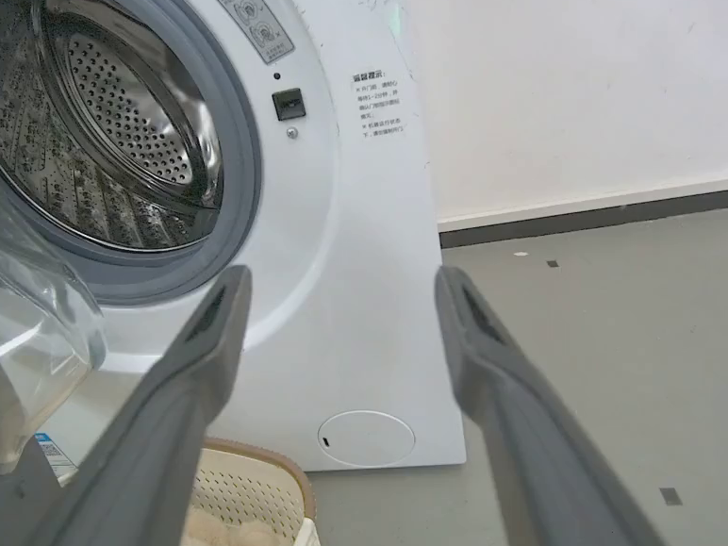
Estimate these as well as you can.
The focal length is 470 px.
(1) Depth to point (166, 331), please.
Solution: 479mm.
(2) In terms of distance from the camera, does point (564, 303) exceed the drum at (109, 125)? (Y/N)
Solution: Y.
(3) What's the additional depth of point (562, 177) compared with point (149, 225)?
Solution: 161mm.
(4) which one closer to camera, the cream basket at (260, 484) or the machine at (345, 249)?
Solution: The machine.
